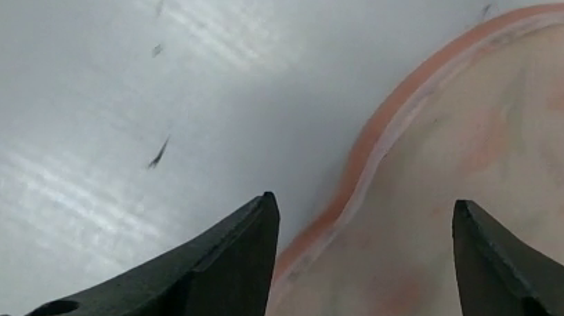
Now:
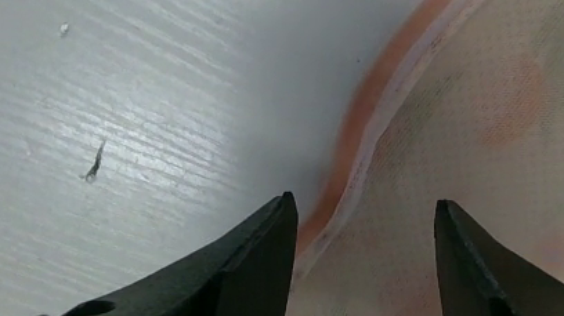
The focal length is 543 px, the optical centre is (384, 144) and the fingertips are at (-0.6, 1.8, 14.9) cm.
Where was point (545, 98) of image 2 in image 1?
[505, 142]
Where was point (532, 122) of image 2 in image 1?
[495, 158]
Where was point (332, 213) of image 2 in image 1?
[340, 213]
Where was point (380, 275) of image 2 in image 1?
[366, 276]
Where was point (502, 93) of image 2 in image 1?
[474, 134]
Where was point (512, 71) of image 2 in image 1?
[483, 119]
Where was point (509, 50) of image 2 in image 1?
[481, 104]
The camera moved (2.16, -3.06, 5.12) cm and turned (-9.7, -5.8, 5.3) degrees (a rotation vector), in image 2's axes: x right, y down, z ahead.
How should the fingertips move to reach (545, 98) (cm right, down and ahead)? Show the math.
Same point in image 1: (505, 142)
Lens distortion: small
Without the rotation = (505, 142) rotated by (9.7, 5.8, -5.3) degrees = (562, 33)
Shift in y = 33 − 98 = -65 px
Pixels from centre = 33 − 144 = -111 px
Depth = (focal length × move down − pixels from centre × move ahead) ÷ shift = (543 × (-3.06) − (-111) × 5.12) ÷ (-65) = (-1661.58 − (-568.32)) ÷ (-65) = -1093.26 ÷ (-65) = 16.8 cm
Right of the camera = (x − centre x) × depth ÷ focal length = (545 − 384) × 16.8 ÷ 543 = 5.0 cm
Down from the camera = (y − centre y) × depth ÷ focal length = (98 − 144) × 16.8 ÷ 543 = -1.4 cm
From the fingertips = (right, down, depth) − fingertips = (5.0, -1.4, 16.8) − (-0.6, 1.8, 14.9) = (5.6, -3.2, 1.9) cm
Would the fingertips close on that exact spot? no
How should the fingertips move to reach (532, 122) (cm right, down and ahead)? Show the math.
Same point in image 1: (495, 158)
Lens distortion: small
Without the rotation = (495, 158) rotated by (9.7, 5.8, -5.3) degrees = (552, 51)
Shift in y = 51 − 122 = -71 px
Pixels from centre = 51 − 144 = -93 px
Depth = (focal length × move down − pixels from centre × move ahead) ÷ shift = (543 × (-3.06) − (-93) × 5.12) ÷ (-71) = (-1661.58 − (-476.16)) ÷ (-71) = -1185.42 ÷ (-71) = 16.7 cm
Right of the camera = (x − centre x) × depth ÷ focal length = (532 − 384) × 16.7 ÷ 543 = 4.6 cm
Down from the camera = (y − centre y) × depth ÷ focal length = (122 − 144) × 16.7 ÷ 543 = -0.7 cm
From the fingertips = (right, down, depth) − fingertips = (4.6, -0.7, 16.7) − (-0.6, 1.8, 14.9) = (5.2, -2.5, 1.8) cm
Would the fingertips close on that exact spot? no
